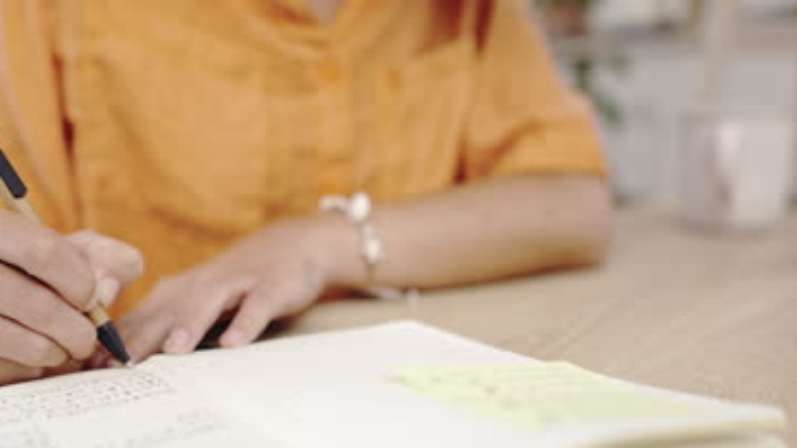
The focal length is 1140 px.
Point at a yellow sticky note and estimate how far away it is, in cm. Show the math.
Position in the image: (539, 394)
Endpoints: (396, 376), (701, 409)
Size in the image = √((701 − 396)² + (409 − 376)²) = 307 px
True size ≈ 10.5 cm
Depth = focal length × true size ÷ size in the image = 1140 × 10.5 ÷ 307 = 39.0 cm
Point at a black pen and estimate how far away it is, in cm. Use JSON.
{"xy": [14, 196], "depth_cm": 46.0}
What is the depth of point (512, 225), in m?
0.65
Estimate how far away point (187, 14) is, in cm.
67.9
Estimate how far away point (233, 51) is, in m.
0.69
